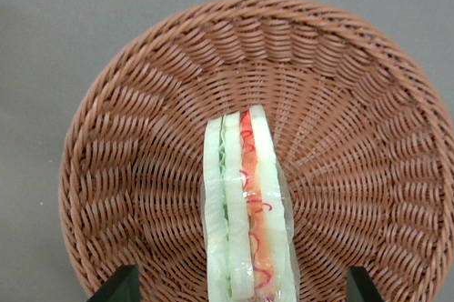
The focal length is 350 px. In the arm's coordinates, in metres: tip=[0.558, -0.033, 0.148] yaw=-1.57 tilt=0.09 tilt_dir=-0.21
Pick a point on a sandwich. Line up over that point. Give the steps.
Sandwich: at (248, 221)
Spot straight below the gripper: (248, 250)
Error right in the image ≈ 0.000 m
Error up in the image ≈ 0.013 m
Image right, in the arm's axes = (cos(yaw), sin(yaw)) = (cos(-1.57), sin(-1.57)) = (0.001, -1.000)
Image up, in the arm's axes = (-sin(yaw), cos(yaw)) = (1.000, 0.001)
Move = error right × image right + error up × image up = 0.000 × (0.001, -1.000) + 0.013 × (1.000, 0.001) = (0.013, 0.000) m
New position = tip + move = (0.558, -0.033) + (0.013, 0.000) = (0.571, -0.033) m
Length of the move = √(0.013² + 0.000²) = 0.013 m
Lined up already (within 0.02 m)? 0.013 < 0.02, so yes
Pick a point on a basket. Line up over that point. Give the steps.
Basket: at (369, 165)
Spot straight below the gripper: (248, 250)
Error right in the image ≈ 0.097 m
Error up in the image ≈ 0.037 m
Image right, in the arm's axes = (cos(yaw), sin(yaw)) = (cos(-1.57), sin(-1.57)) = (0.001, -1.000)
Image up, in the arm's axes = (-sin(yaw), cos(yaw)) = (1.000, 0.001)
Move = error right × image right + error up × image up = 0.097 × (0.001, -1.000) + 0.037 × (1.000, 0.001) = (0.037, -0.097) m
New position = tip + move = (0.558, -0.033) + (0.037, -0.097) = (0.595, -0.130) m
Length of the move = √(0.037² + (-0.097)²) = 0.104 m
Lined up already (within 0.02 m)? 0.104 ≥ 0.02, so no
